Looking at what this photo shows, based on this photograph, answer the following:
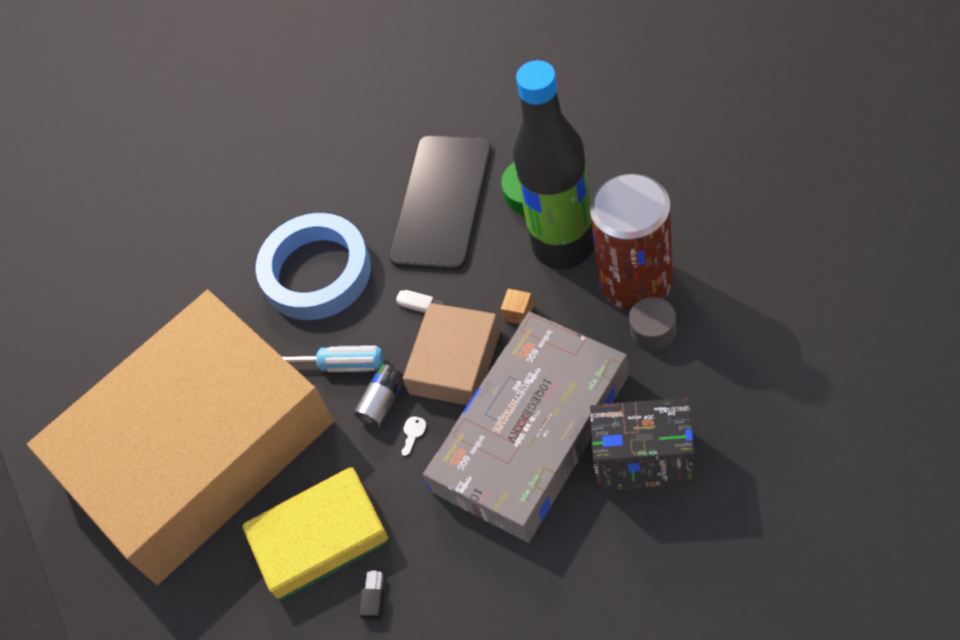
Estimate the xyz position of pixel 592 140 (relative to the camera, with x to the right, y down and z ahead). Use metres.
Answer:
(0.111, -0.177, 1.204)

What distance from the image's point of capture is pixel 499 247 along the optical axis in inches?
45.49

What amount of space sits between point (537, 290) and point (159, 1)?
610mm

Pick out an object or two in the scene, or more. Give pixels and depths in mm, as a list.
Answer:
- screwdriver (344, 359): 1092 mm

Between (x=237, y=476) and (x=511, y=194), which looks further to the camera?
(x=511, y=194)

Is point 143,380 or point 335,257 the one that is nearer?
point 143,380

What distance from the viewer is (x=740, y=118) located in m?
1.19

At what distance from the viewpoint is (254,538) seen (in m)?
1.01

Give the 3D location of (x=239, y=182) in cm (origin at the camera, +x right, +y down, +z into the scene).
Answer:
(-24.6, -14.0, 124.6)

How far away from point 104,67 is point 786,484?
0.87m

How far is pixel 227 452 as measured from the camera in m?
1.01

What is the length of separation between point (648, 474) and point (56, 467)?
1.624 feet

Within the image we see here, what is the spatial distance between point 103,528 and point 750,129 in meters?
0.70

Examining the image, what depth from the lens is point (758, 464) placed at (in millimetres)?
1004

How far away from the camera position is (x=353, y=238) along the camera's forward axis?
45.55 inches

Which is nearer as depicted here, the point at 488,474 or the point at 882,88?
the point at 488,474

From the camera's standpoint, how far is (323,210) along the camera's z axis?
3.972ft

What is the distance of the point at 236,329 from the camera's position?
3.522 feet
